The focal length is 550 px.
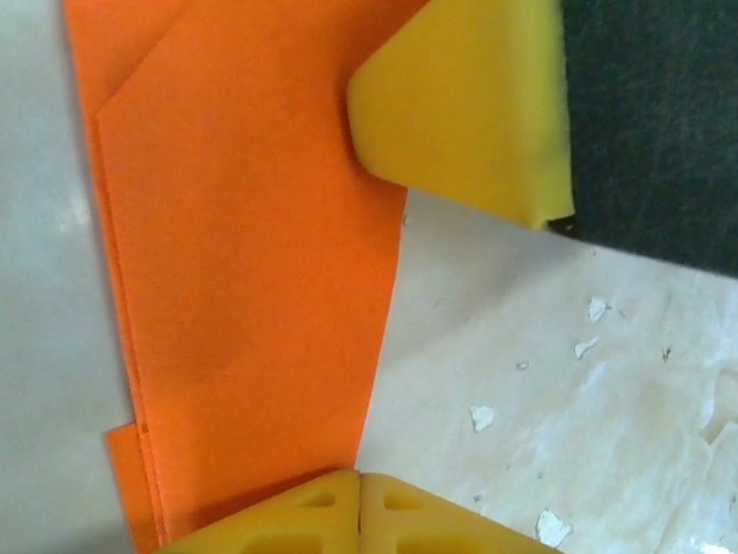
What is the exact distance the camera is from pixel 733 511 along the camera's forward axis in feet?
0.68

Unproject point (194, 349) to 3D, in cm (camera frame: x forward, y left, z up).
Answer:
(7.6, 2.4, -1.0)

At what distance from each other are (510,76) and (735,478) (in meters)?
0.21

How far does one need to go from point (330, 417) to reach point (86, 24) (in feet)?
0.21

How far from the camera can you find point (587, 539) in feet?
0.47

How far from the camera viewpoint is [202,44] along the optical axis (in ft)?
0.24

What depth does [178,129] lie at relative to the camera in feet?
0.24

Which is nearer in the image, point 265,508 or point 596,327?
point 265,508

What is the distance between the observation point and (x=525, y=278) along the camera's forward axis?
0.403ft

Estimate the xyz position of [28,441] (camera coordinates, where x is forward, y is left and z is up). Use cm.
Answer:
(6.4, 4.1, -2.0)

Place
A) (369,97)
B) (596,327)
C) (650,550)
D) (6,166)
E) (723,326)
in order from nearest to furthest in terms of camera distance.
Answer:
(6,166)
(369,97)
(596,327)
(650,550)
(723,326)

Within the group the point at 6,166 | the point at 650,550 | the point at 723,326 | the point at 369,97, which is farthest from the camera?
the point at 723,326

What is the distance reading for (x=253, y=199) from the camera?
0.263 feet

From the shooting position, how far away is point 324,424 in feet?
0.29

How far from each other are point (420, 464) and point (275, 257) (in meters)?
0.05

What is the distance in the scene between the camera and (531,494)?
127 mm

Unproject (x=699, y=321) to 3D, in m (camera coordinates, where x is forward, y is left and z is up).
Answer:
(0.180, -0.107, -0.015)

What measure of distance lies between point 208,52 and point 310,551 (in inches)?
2.69

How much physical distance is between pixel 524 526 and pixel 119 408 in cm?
9.7

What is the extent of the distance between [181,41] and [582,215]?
0.06 meters

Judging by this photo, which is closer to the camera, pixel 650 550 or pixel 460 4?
pixel 460 4

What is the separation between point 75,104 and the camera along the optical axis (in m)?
0.07

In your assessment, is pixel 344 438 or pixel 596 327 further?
pixel 596 327
